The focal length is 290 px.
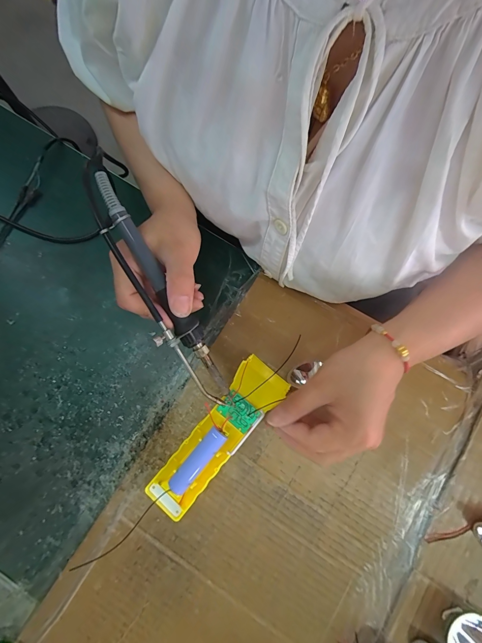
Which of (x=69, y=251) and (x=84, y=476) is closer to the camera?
(x=84, y=476)

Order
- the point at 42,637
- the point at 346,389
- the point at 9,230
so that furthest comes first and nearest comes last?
1. the point at 9,230
2. the point at 42,637
3. the point at 346,389

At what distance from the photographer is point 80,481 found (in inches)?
11.13

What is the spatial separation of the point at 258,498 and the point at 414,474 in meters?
0.155

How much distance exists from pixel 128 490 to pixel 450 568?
0.303 metres

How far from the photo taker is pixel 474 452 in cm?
28.1

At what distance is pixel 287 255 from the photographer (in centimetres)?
24.4

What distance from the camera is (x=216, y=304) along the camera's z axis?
327 mm

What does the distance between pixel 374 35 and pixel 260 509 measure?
1.144 ft

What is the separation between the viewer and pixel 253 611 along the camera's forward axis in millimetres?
264

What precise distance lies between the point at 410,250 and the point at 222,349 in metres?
0.192

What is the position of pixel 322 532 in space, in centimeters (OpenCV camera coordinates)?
(7.7, 20.0, 27.8)

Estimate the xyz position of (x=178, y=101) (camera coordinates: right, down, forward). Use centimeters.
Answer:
(-4.3, -15.3, 20.5)

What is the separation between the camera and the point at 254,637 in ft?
0.849

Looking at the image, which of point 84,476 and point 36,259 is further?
point 36,259

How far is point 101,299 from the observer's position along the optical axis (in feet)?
1.050

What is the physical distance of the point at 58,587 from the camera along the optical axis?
25.6cm

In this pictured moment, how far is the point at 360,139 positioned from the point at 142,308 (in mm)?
184

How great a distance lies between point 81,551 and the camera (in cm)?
26.5

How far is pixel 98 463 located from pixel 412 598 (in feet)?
1.030

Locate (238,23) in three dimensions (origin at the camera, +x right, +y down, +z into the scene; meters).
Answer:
(-0.001, -0.162, 0.160)

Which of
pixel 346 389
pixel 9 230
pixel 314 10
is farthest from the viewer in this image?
pixel 9 230

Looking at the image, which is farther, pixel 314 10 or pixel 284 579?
pixel 284 579
